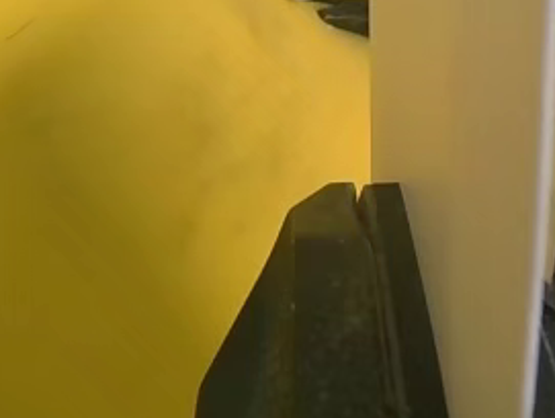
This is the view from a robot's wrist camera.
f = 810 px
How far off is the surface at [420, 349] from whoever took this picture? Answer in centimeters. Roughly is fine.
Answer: 6 cm
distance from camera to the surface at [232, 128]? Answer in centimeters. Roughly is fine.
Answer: 17 cm
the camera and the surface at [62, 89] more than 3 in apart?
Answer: yes
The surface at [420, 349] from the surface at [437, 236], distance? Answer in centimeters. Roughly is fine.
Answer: 1 cm
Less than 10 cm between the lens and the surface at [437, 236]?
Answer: yes
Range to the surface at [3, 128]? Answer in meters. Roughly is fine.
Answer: 0.13 m
